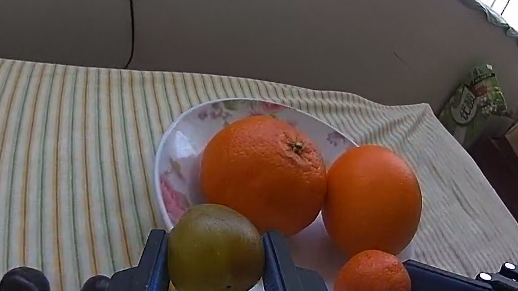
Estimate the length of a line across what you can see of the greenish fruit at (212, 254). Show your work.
Physical span ≈ 2.9 cm
Edge pixels: (168, 254), (264, 254)
Apparent span = 264 − 168 = 96 px
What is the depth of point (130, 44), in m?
0.495
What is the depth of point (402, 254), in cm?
20.4
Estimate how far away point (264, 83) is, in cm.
36.4
